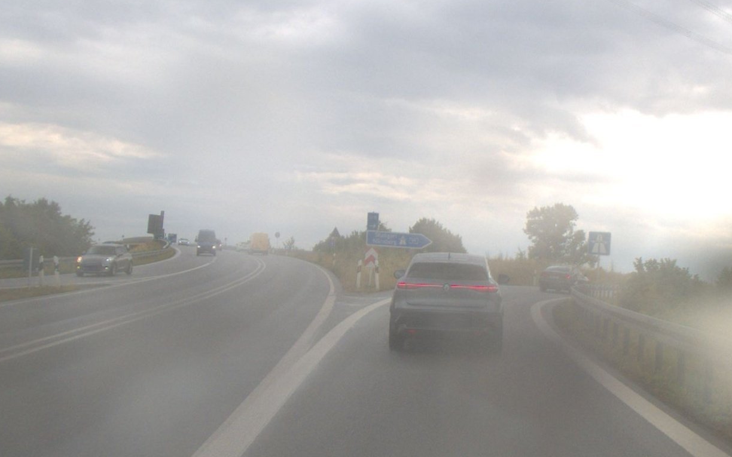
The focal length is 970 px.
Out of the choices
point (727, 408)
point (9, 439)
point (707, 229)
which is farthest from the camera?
point (707, 229)

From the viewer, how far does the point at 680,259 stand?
34.9 metres

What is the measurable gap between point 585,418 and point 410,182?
29040 mm

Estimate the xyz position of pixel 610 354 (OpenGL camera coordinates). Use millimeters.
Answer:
(3926, -1929, -15234)

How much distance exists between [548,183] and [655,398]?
85.7ft

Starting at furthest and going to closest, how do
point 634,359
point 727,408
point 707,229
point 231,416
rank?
point 707,229, point 634,359, point 727,408, point 231,416

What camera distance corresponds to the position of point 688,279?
3680 cm

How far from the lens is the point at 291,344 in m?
15.3

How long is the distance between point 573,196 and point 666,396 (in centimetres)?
2552

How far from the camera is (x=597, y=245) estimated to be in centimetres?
3573

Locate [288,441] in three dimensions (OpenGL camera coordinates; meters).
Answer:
(-0.61, -1.60, -7.62)

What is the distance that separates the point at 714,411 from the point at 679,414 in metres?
0.67

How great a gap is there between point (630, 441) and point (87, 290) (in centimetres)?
2689

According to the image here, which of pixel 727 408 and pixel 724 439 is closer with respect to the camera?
pixel 724 439

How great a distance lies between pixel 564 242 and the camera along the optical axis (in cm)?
3596

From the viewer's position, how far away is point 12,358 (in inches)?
524

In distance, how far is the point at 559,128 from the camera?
3569cm

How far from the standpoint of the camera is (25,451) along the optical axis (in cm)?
713

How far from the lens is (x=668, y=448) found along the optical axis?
24.8 ft

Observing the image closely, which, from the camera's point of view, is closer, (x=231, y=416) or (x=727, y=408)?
(x=231, y=416)

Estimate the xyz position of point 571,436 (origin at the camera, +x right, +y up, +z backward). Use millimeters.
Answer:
(1728, -1668, -7981)

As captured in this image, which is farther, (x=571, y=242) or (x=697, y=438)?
(x=571, y=242)

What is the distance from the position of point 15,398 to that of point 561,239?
28421 mm
